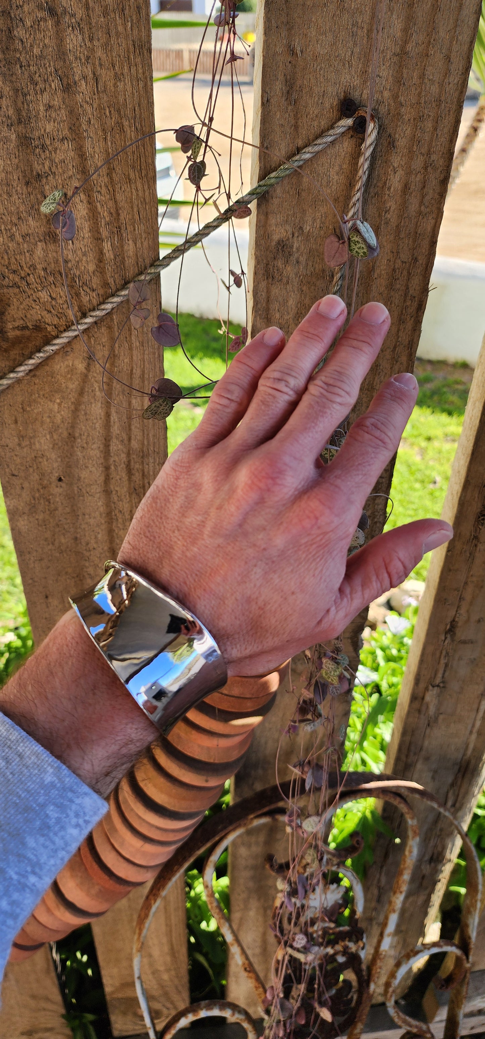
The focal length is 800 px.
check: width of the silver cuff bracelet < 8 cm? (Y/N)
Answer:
Y
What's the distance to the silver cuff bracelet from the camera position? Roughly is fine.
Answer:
35 cm
